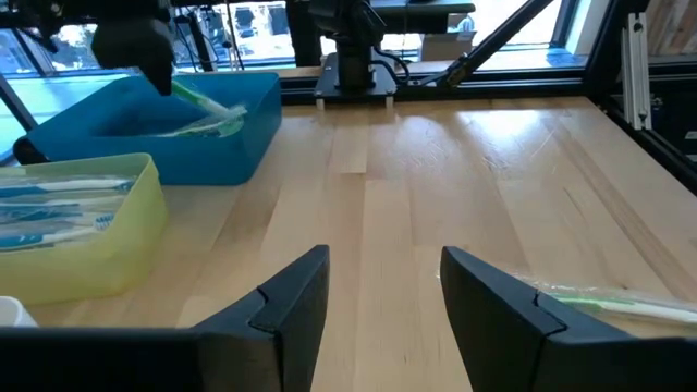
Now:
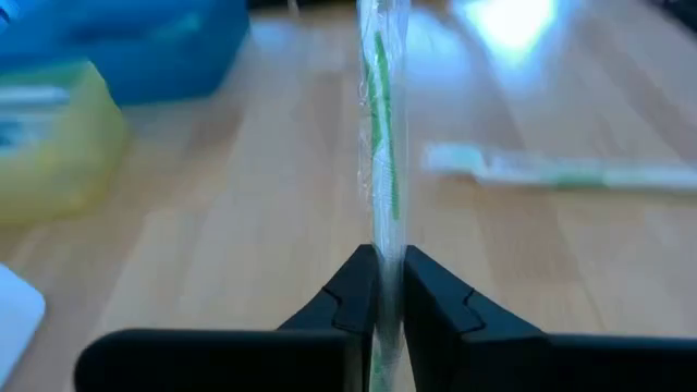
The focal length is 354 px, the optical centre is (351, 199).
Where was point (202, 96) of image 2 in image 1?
[235, 183]
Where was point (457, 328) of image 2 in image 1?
on the gripper
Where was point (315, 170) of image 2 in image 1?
[340, 265]
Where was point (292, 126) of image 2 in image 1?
[318, 220]
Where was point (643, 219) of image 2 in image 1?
hidden
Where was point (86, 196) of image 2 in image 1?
[129, 276]
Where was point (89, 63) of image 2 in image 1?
[148, 155]
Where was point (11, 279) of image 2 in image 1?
hidden
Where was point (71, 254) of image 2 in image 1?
hidden
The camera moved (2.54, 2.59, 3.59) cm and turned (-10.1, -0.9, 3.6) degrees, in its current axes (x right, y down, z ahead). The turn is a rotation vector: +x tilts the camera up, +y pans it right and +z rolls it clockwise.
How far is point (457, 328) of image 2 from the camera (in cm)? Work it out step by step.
Match in image 1: it moves with the camera, so can't triangulate
Estimated depth ≈ 6.0 cm
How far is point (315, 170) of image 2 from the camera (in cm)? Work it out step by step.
Match in image 1: (340, 265)
Lens distortion: small
Without the rotation = (340, 265) rotated by (10.1, 0.9, -3.6) degrees = (348, 202)
Parallax in x = 348 - 315 = 33 px
Pixels from centre = 348 - 351 = -3 px
Depth = (focal length · move right - pixels from centre · move ahead) / parallax = (354 · 2.54 - (-3) · 3.59) / 33 = (899.16 - (-10.77)) / 33 = 909.93 / 33 = 27.6 cm
